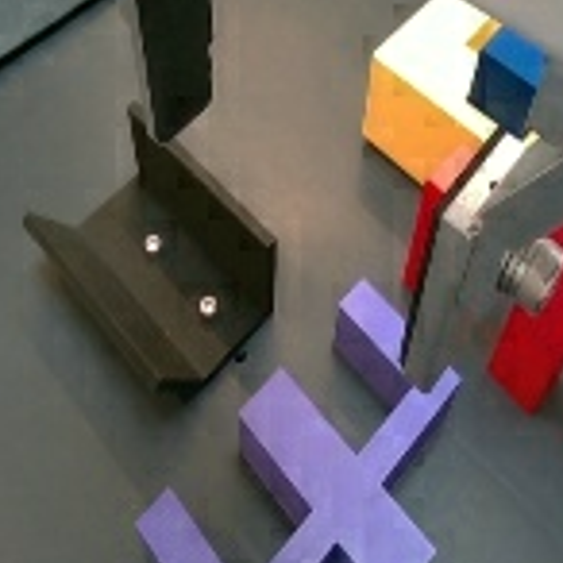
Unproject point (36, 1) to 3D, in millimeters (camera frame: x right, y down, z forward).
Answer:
(-188, -161, 466)

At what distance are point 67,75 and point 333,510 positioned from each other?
0.33m

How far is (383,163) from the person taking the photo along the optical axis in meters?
0.42

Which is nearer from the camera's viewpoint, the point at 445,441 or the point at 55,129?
the point at 445,441

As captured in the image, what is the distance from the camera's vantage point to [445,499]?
1.009 ft

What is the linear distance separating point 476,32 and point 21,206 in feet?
1.02

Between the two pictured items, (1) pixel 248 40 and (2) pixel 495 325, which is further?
(1) pixel 248 40

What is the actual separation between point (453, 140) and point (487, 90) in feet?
0.09

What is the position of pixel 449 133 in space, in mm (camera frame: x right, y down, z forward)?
(101, -67, 372)

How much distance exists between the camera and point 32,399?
0.33 meters

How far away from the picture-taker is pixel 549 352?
0.30m

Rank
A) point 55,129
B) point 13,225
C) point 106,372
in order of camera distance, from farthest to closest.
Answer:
point 55,129
point 13,225
point 106,372

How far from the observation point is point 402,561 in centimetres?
26.2

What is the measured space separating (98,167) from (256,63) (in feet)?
0.45

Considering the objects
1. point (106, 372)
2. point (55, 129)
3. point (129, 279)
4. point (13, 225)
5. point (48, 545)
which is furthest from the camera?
point (55, 129)

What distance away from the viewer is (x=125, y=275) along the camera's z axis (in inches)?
14.23

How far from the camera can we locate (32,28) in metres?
0.46

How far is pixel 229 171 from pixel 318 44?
0.12 metres

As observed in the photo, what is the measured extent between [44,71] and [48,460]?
24.9 centimetres

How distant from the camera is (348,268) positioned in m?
0.38

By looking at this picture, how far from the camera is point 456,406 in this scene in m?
0.33

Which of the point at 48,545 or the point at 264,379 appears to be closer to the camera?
the point at 48,545

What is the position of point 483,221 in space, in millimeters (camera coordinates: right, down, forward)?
(35, -8, 106)
